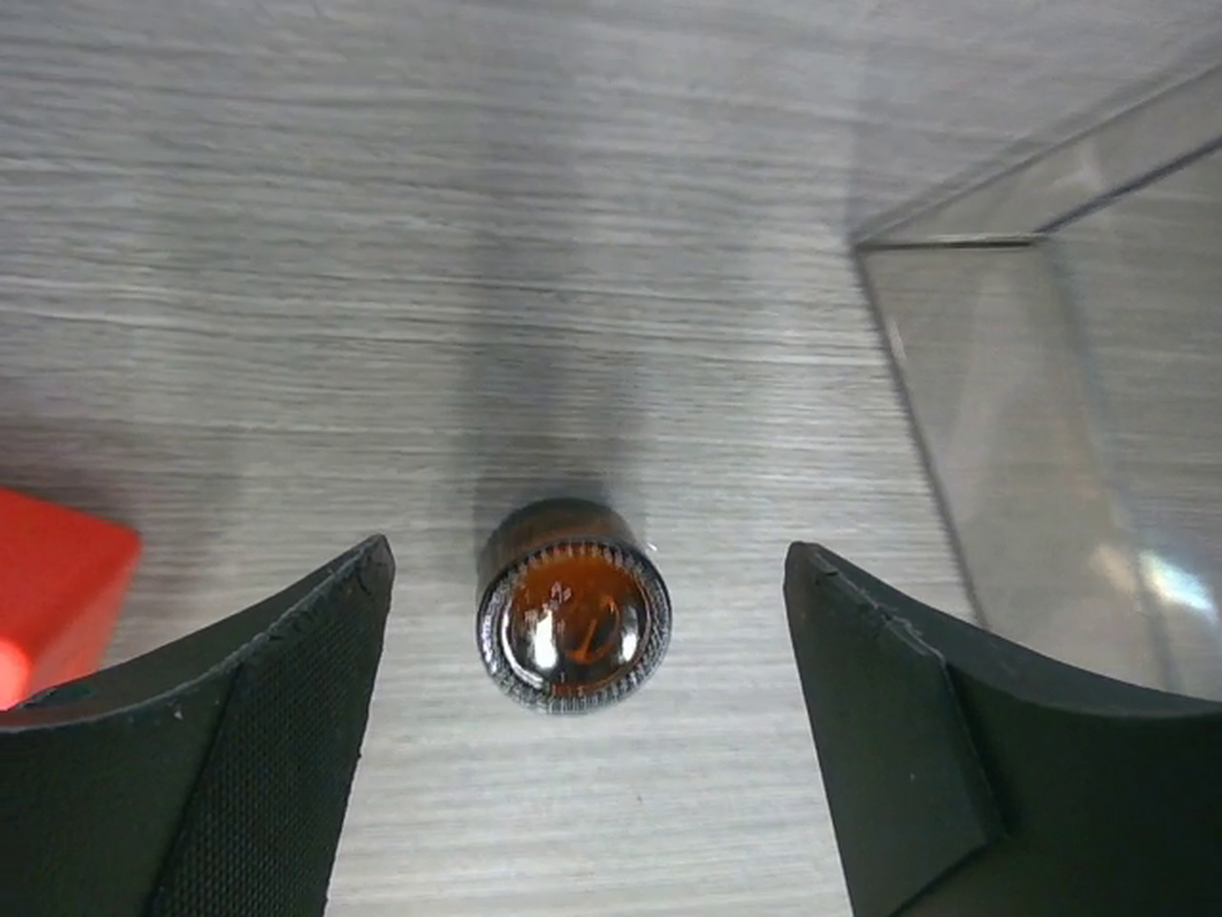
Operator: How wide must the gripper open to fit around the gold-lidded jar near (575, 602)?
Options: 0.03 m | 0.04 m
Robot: 0.04 m
